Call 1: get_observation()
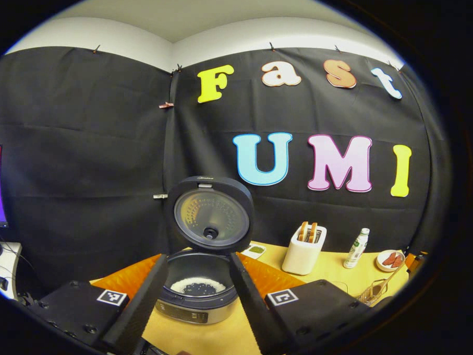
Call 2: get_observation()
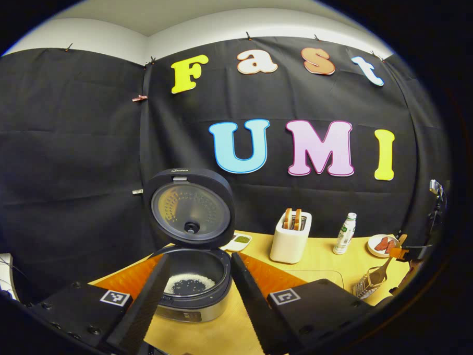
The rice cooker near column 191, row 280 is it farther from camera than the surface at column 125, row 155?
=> no
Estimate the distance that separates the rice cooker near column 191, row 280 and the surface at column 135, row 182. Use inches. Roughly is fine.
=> about 33 inches
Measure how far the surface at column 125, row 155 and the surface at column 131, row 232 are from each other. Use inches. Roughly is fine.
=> about 23 inches
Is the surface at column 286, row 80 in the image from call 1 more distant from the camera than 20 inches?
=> yes
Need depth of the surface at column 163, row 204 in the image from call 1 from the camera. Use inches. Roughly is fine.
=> about 42 inches
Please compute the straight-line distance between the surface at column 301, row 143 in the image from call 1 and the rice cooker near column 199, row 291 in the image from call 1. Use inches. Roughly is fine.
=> about 33 inches
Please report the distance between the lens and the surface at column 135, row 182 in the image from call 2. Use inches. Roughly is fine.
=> about 37 inches
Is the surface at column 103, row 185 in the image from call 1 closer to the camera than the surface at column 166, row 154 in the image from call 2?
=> yes
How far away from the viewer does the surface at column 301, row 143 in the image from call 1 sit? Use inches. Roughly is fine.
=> about 32 inches
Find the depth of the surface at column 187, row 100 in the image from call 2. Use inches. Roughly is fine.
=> about 35 inches
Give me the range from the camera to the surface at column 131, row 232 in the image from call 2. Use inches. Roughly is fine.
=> about 35 inches
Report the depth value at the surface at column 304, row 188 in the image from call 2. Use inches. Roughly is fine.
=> about 32 inches
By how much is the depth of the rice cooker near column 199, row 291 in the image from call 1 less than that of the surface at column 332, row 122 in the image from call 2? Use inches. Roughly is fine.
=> 13 inches
